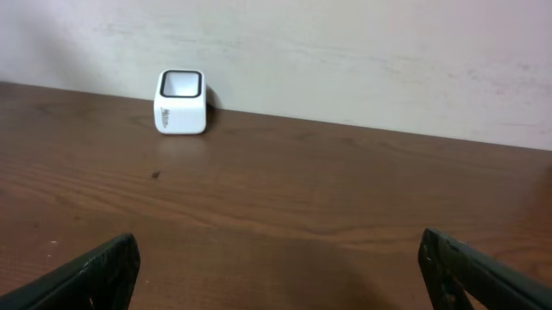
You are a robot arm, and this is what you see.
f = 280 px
Q1. Find which of the spot at (33, 258) and the spot at (533, 91) lies farther from the camera.
A1. The spot at (533, 91).

Q2. Could you estimate how far the spot at (285, 294) is from the camera?
A2. 26.1cm.

Q3. In this photo, does the spot at (435, 13) lie less than 110cm from the point the shot was taken from? Return a boolean.
A3. True

Q4. Determine whether the spot at (486, 219) is positioned at a distance of less than 50cm from the camera. Return a boolean.
A4. True

Q5. am i right that the spot at (371, 107) is further from camera than the spot at (436, 276)
Return a boolean.
A5. True

